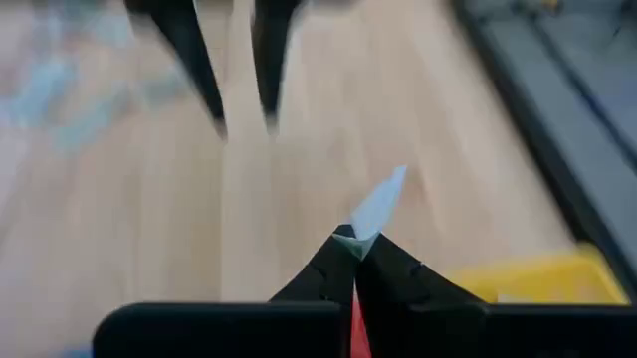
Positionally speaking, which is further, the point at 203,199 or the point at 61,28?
the point at 61,28

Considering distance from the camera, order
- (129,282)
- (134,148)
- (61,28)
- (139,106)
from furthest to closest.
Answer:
(61,28) > (139,106) > (134,148) > (129,282)

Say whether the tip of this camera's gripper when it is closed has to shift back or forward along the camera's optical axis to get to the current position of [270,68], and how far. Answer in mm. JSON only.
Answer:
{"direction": "forward", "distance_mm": 64}

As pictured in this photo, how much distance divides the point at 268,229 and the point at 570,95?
1.843 metres

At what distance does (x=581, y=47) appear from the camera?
1.730 meters

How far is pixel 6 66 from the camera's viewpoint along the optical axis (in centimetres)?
38.9

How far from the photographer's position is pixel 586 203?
0.270 metres

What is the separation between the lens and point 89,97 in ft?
1.189

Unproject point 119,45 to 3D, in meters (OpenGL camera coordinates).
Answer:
(-0.257, 0.176, -0.410)

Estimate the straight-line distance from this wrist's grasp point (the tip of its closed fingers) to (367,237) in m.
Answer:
0.019

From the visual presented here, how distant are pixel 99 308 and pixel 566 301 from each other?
34.8 cm

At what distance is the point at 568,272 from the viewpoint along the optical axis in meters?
0.215

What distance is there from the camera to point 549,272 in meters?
0.216

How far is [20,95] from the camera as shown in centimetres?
36.1

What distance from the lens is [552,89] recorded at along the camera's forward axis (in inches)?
61.73

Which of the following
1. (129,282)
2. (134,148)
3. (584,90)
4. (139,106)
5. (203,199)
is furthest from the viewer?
(584,90)

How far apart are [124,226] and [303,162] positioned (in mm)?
170

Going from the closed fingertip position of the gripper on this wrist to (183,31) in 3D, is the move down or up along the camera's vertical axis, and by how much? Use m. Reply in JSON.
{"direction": "up", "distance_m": 0.090}

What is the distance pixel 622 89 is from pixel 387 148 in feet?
6.330

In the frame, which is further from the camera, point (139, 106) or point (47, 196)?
point (139, 106)

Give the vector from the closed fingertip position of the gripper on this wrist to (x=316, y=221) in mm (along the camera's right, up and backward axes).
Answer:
(-14, -16, -176)

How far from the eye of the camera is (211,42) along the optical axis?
0.413 meters

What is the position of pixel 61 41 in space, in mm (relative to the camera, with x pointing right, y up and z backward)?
(-335, 182, -413)

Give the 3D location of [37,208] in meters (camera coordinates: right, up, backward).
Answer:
(-0.259, -0.024, -0.292)

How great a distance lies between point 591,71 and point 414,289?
2.170 meters

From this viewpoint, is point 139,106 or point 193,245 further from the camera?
point 139,106

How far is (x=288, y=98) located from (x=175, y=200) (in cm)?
16.1
